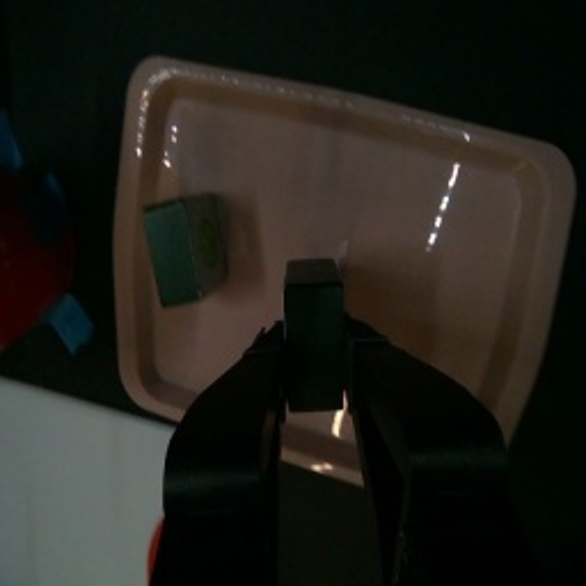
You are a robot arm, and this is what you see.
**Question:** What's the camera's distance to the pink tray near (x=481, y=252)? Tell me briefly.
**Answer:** The estimated depth of the pink tray near (x=481, y=252) from the camera is 6.8 inches.

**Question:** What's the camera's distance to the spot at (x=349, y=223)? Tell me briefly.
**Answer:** The estimated depth of the spot at (x=349, y=223) from the camera is 7.3 inches.

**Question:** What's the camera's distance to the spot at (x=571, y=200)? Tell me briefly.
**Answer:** The estimated depth of the spot at (x=571, y=200) from the camera is 6.1 inches.

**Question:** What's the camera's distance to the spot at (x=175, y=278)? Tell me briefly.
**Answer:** The estimated depth of the spot at (x=175, y=278) from the camera is 6.7 inches.

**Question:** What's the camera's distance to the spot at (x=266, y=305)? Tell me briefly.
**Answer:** The estimated depth of the spot at (x=266, y=305) from the camera is 8.0 inches.

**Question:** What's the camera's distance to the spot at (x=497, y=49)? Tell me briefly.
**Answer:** The estimated depth of the spot at (x=497, y=49) from the camera is 6.2 inches.

